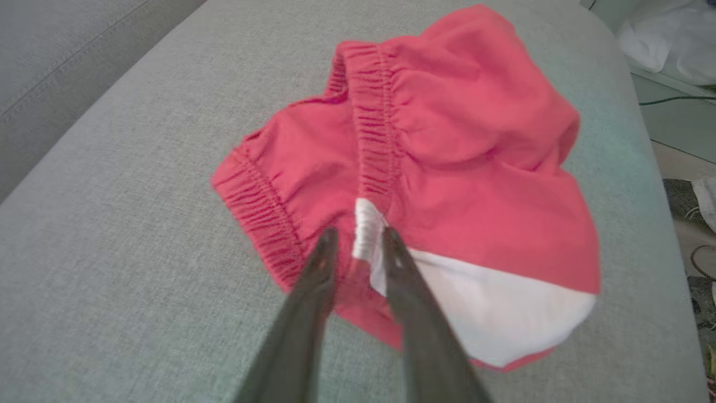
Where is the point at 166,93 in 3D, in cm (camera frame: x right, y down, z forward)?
(-14.7, -9.2, 20.5)

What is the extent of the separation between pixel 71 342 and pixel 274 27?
271mm

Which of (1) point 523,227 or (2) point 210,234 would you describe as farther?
(2) point 210,234

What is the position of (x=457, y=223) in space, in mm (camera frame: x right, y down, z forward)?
(42, 4, 114)

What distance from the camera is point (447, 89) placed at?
0.12m

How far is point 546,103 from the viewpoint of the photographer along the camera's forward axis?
4.62 inches

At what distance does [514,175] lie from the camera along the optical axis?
117 mm

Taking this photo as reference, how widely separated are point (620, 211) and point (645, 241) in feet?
0.09

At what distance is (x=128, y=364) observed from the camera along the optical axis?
0.409ft

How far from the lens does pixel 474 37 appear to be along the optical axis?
126mm

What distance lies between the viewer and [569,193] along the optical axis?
0.11 meters

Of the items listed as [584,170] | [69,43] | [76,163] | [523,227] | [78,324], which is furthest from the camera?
[69,43]

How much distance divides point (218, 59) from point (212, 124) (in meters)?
0.07

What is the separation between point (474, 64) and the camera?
0.13 metres

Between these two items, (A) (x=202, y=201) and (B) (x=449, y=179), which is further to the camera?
(A) (x=202, y=201)

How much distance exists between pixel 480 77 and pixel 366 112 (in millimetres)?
57

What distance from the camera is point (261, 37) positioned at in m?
0.24

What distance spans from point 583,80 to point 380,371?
33.1 cm

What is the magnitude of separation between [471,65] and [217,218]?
0.16m

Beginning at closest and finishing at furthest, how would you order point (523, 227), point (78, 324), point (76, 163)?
point (523, 227)
point (78, 324)
point (76, 163)

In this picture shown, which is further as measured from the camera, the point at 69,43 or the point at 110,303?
the point at 69,43

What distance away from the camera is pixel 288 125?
0.422 ft

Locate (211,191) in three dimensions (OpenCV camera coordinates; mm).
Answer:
(-89, -13, 165)
